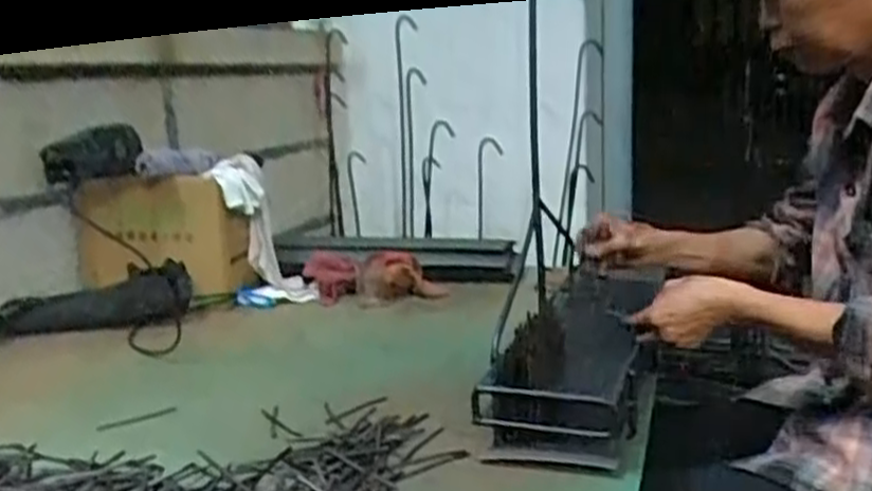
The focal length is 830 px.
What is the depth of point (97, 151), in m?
1.42
